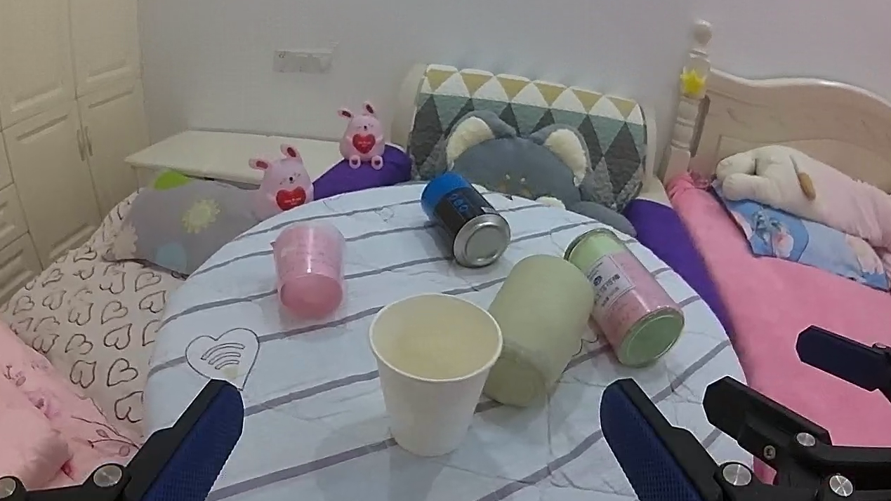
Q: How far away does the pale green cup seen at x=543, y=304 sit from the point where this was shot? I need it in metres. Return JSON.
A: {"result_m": 0.295}
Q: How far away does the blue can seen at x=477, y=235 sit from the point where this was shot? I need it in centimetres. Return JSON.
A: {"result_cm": 42.5}
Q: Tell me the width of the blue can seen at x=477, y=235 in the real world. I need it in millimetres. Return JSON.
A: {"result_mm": 56}
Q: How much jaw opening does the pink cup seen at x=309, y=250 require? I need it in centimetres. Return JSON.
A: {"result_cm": 5.6}
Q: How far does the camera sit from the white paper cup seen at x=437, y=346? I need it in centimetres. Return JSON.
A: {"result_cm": 26.3}
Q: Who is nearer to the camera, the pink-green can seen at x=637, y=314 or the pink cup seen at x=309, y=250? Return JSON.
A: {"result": "pink-green can"}
